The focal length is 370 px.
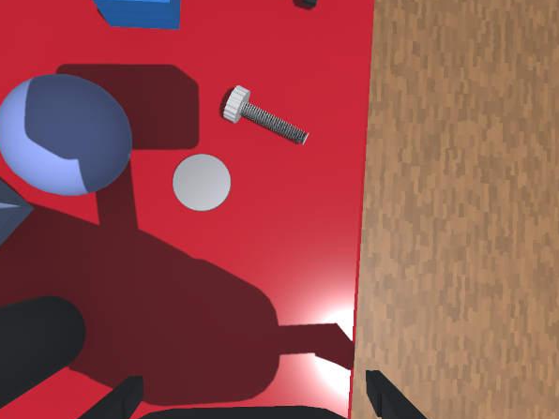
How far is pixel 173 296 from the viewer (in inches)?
6.02

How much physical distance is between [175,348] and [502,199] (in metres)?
0.870

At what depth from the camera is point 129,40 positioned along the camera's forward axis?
162 millimetres

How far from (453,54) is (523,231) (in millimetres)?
427

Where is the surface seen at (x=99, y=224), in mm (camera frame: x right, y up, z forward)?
(-74, -6, 154)

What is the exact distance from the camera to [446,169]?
830mm

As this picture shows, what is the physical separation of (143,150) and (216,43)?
5.7cm

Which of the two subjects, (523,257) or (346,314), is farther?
(523,257)

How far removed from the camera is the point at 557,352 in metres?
0.807

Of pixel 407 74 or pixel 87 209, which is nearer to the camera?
pixel 87 209

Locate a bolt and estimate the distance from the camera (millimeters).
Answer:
(243,107), 152 millimeters

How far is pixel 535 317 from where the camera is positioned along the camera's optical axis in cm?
81.1

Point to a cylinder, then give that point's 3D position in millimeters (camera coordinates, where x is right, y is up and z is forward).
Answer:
(23, 348), at (-76, -41, 110)

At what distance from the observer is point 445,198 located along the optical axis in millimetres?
823

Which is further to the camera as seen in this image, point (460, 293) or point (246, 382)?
point (460, 293)

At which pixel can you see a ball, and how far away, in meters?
(64, 134), 0.116 meters

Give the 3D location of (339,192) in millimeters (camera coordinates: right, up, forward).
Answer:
(26, 7, 161)

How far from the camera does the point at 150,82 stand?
0.161 meters

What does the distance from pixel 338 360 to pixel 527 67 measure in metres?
0.975

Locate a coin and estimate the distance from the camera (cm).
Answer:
(202, 182), 15.6 cm

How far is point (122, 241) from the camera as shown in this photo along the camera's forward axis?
15.4cm
